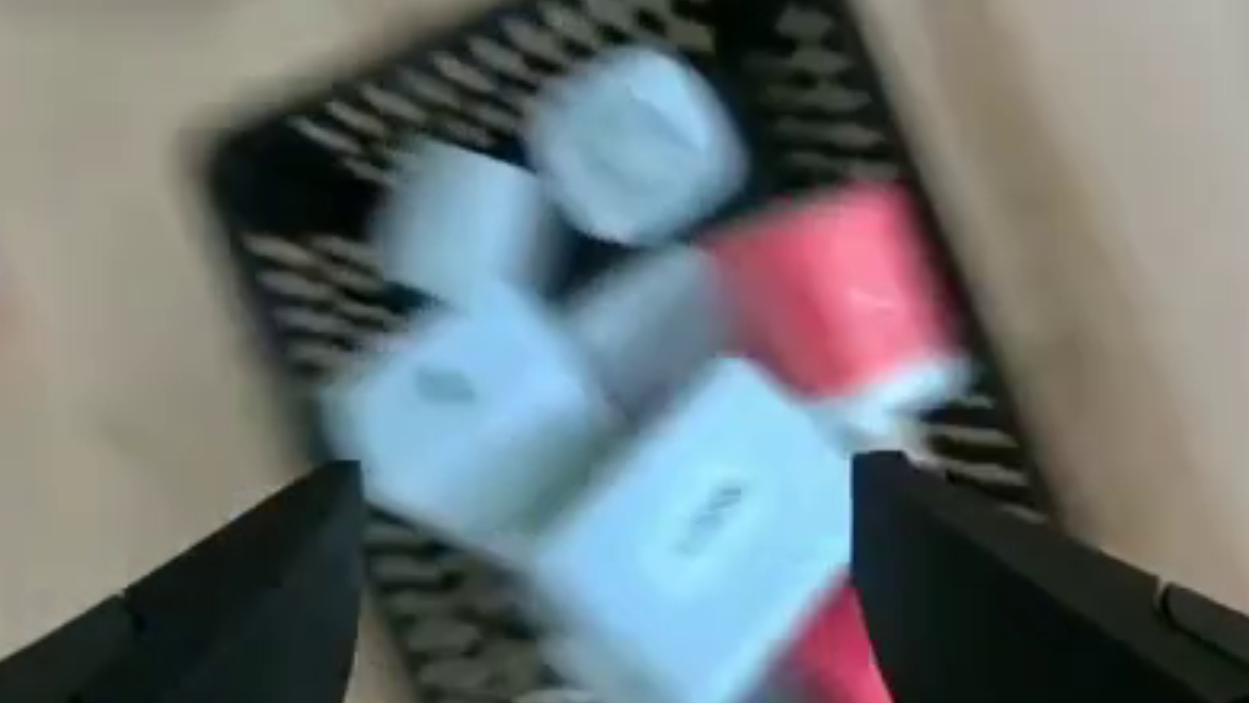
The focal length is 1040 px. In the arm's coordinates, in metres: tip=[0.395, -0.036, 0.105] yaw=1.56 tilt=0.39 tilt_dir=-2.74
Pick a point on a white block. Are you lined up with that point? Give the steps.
White block: at (688, 563)
Spot straight below the gripper: (657, 464)
Offset right in the picture ≈ 0.005 m
Offset up in the picture ≈ -0.015 m
Picture right, in the arm's axes = (cos(yaw), sin(yaw)) = (cos(1.56), sin(1.56)) = (0.011, 1.000)
Picture up, in the arm's axes = (-sin(yaw), cos(yaw)) = (-1.000, 0.011)
Move = offset right × picture right + offset up × picture up = 0.005 × (0.011, 1.000) + (-0.015) × (-1.000, 0.011) = (0.015, 0.005) m
Target = tip + move = (0.395, -0.036) + (0.015, 0.005) = (0.410, -0.031) m
Length of the move = √(0.015² + 0.005²) = 0.016 m
Lined up (within 0.02 m)? 0.016 < 0.02, so yes
